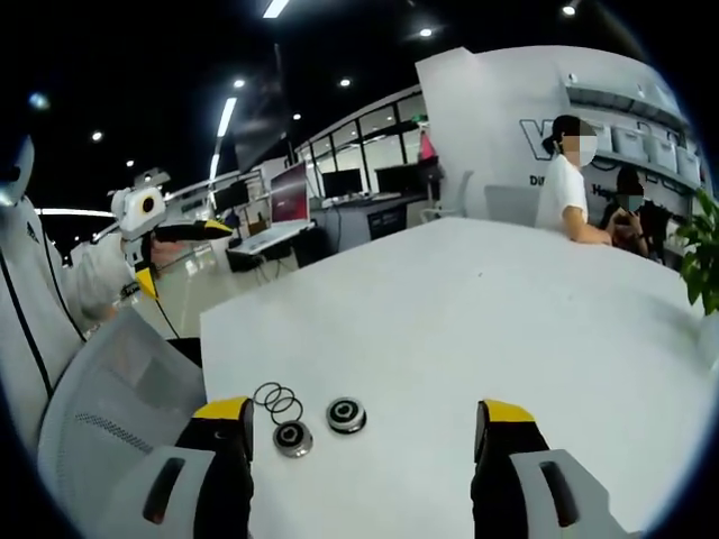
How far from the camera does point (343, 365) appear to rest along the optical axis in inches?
12.67

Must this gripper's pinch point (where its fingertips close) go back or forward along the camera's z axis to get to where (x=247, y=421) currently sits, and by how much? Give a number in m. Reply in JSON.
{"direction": "back", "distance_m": 0.038}

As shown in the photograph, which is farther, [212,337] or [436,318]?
[212,337]

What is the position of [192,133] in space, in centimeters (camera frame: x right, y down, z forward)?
(-274.4, -249.0, 248.9)

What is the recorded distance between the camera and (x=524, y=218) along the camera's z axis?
42.55 inches

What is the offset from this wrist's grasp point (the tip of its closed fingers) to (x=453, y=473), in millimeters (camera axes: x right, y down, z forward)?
(79, 109, 30)

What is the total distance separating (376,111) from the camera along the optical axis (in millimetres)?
3169

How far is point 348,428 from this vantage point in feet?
0.71

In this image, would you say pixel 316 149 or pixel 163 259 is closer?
pixel 163 259

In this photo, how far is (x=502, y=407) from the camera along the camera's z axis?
0.08 meters

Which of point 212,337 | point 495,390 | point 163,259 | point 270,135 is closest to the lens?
point 495,390

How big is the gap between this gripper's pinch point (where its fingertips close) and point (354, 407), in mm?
127

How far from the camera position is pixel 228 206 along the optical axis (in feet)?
10.26

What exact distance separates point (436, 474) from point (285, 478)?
14.6 centimetres

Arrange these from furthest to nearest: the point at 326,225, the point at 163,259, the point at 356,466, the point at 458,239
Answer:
the point at 326,225
the point at 458,239
the point at 163,259
the point at 356,466

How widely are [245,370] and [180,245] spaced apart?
0.734 ft

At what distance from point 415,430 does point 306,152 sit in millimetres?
5903

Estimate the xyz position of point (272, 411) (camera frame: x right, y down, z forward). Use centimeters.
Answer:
(-11.3, 15.8, 25.5)

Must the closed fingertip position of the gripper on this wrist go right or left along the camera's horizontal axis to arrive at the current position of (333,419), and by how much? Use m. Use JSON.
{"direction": "left", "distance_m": 0.035}

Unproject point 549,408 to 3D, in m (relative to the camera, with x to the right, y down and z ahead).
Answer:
(0.211, 0.137, 0.178)

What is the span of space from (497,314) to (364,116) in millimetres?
4265

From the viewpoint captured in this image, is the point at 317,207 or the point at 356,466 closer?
the point at 356,466

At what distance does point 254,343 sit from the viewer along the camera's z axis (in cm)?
40.4

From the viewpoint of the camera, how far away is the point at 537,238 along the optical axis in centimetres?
67.5

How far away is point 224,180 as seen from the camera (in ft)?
14.91

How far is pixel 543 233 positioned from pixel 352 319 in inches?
33.26

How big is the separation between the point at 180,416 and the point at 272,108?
2.663ft
